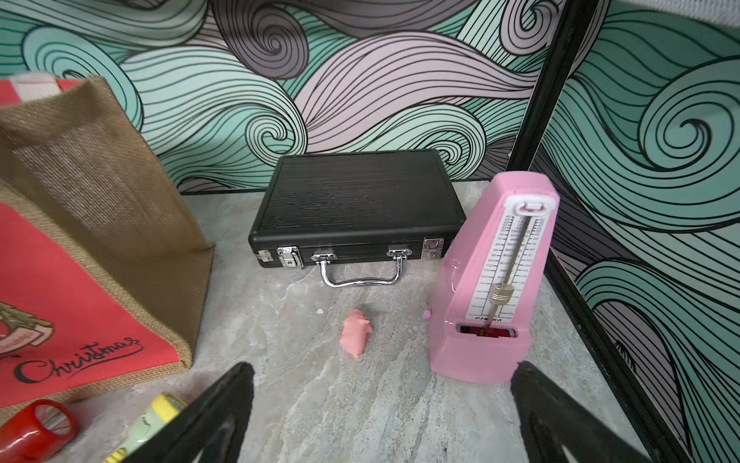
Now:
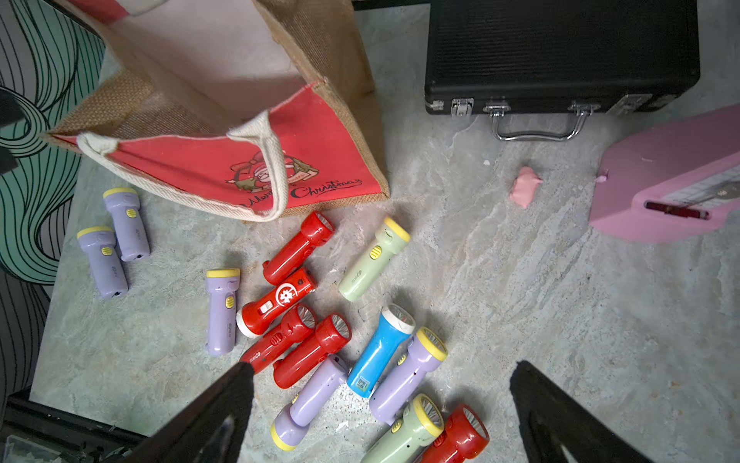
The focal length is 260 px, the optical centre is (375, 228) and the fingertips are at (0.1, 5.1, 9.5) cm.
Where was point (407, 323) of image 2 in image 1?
out of view
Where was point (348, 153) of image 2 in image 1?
[86, 290]
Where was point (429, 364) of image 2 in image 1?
out of view
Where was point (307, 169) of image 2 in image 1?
[32, 324]
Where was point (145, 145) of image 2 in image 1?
out of view
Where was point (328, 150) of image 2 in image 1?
[51, 284]
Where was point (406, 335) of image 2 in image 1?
out of view
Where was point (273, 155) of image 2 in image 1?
out of view
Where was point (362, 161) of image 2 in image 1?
[115, 303]
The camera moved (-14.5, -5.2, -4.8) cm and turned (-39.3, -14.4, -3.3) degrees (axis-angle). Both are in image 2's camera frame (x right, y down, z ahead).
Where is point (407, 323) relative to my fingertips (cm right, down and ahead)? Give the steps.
In image 1: out of view, so can't triangulate
Depth: about 33.4 cm
Right of the camera: about 4.2 cm
Down from the camera: about 11.4 cm
Offset = (right, down, depth) - fingertips = (4.2, 11.4, 33.4) - (0.1, 5.1, 9.5) = (4.1, 6.3, 23.9) cm
Between the fingers? no
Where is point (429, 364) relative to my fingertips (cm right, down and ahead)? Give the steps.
In image 1: out of view, so can't triangulate
Depth: about 32.5 cm
Right of the camera: about 6.7 cm
Down from the camera: about 15.8 cm
Offset = (right, down, depth) - fingertips = (6.7, 15.8, 32.5) - (0.1, 5.1, 9.5) = (6.6, 10.7, 23.0) cm
Between the fingers? no
